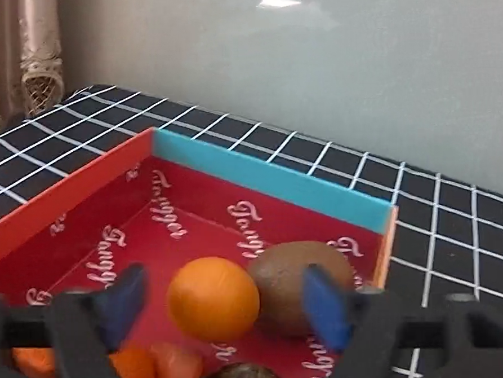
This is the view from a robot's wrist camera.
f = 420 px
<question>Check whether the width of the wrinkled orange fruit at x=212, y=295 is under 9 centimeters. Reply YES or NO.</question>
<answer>YES</answer>
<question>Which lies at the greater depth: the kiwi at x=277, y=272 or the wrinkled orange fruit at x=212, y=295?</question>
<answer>kiwi</answer>
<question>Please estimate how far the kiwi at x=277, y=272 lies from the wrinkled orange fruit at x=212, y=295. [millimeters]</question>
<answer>54</answer>
